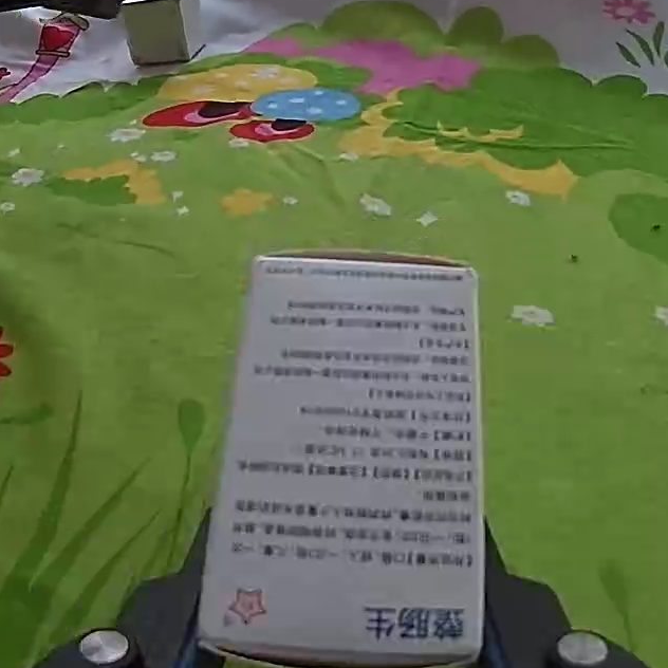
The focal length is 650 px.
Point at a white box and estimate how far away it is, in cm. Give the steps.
Pixel: (345, 538)
Endpoints: (224, 451), (481, 472)
Apparent span = sqrt((481 - 224)^2 + (472 - 451)^2) = 258 px
Physical span: about 3.5 cm
Distance = focal length * physical span / apparent span = 650 * 3.5 / 258 = 8.8 cm
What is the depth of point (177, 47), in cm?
36.3
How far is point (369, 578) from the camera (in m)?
0.079
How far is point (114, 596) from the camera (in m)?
0.146
